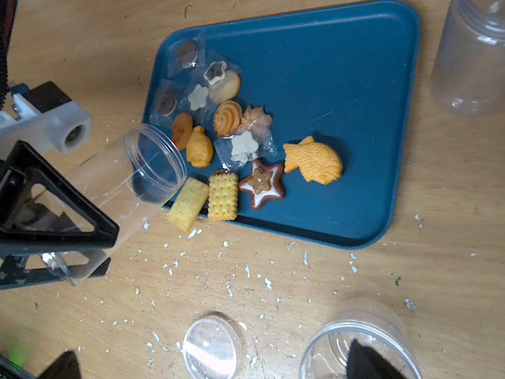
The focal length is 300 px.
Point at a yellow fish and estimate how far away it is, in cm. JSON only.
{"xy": [315, 157], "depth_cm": 28.5}
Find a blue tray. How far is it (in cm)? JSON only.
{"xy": [327, 64], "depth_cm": 30.9}
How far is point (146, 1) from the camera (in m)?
0.463
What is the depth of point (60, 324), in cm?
44.5
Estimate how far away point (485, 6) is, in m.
0.160
